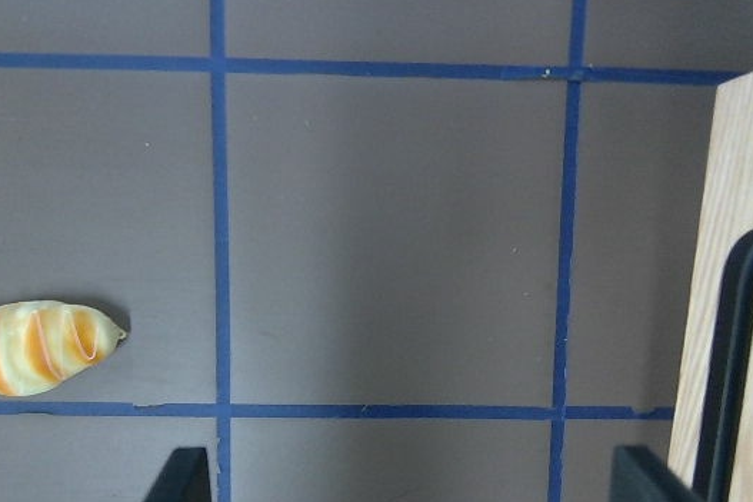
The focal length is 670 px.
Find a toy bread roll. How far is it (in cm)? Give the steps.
Position in the image: (19, 349)
Edges: (14, 302), (26, 394)
Size in pixels = sqrt((26 - 14)^2 + (394 - 302)^2) = 93 px
Actual size ≈ 6.0 cm
Depth = focal length * actual size / size in pixels = 670 * 6.0 / 93 = 43.2 cm
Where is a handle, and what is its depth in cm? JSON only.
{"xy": [736, 373], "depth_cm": 23.6}
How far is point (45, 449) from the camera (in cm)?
47.0
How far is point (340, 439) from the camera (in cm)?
47.4
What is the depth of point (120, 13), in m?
0.438
